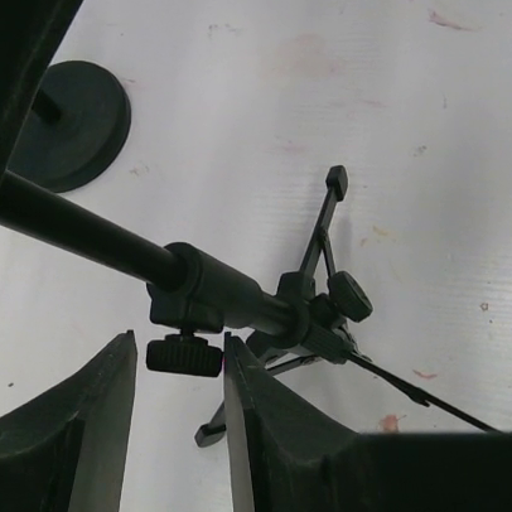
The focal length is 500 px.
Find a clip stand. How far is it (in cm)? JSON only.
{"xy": [75, 130], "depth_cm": 37.8}
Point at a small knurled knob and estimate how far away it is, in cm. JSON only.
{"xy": [349, 296], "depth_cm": 19.2}
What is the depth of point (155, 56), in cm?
40.0
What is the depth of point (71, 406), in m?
0.092
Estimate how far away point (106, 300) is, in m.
0.348
